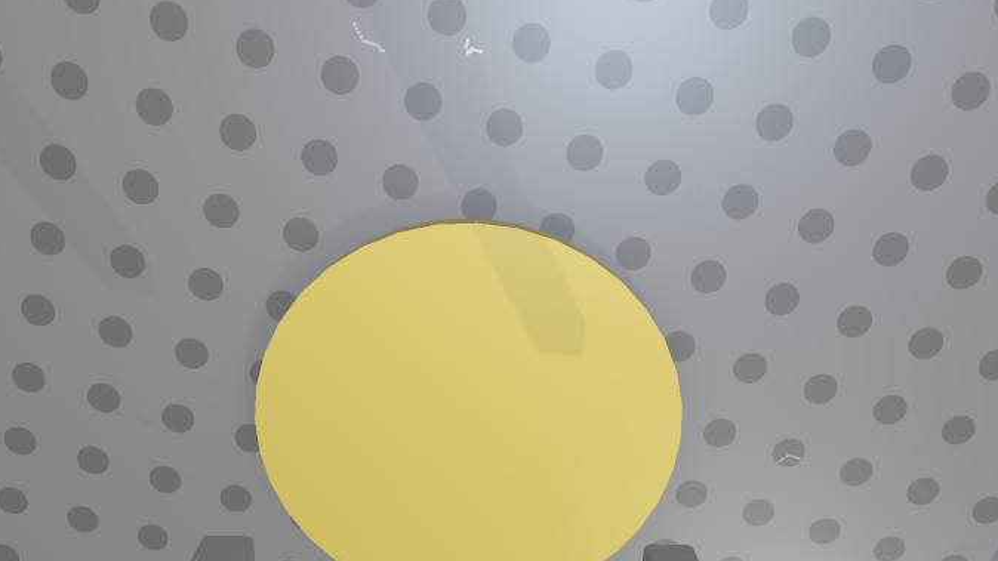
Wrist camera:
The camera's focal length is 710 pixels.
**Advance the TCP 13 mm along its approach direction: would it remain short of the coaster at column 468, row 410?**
Yes

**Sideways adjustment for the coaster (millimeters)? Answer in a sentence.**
To be in line with the coaster, the fingertips should slide 4 mm right.

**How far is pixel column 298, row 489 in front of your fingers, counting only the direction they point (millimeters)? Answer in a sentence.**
Pixel column 298, row 489 lies ahead of the gripper tips, along the gripper axis, by 29 mm.

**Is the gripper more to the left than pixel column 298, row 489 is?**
No

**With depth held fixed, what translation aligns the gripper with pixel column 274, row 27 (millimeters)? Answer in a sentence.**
To face pixel column 274, row 27 head-on, the hand should translate 34 mm left and 98 mm up.

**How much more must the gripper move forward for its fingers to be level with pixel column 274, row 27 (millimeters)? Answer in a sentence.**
Projected onto the approach axis, the distance from the fingertips to pixel column 274, row 27 comes to 31 mm.

